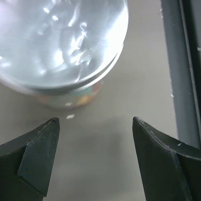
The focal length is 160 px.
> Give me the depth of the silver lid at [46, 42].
8.3 cm
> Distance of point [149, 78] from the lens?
19.4 cm
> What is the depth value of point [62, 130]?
17.2 cm
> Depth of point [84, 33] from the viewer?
8.5 cm
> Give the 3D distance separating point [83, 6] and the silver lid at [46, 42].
2.8 cm
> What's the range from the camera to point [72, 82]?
8.2 cm
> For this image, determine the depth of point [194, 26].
21.6 cm
